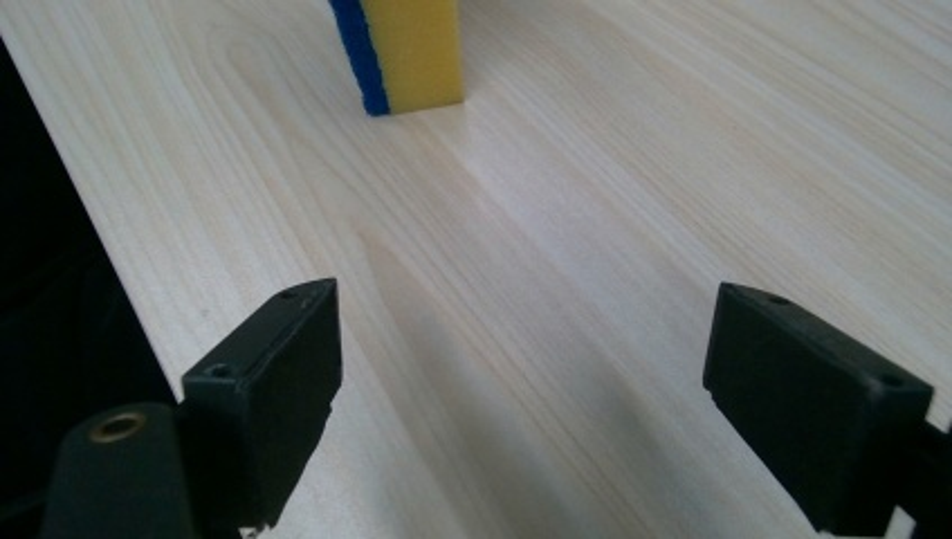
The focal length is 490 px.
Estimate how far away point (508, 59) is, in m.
0.18
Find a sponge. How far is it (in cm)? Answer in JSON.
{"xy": [414, 52], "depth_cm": 14.7}
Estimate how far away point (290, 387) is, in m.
0.07
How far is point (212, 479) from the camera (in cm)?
6.4
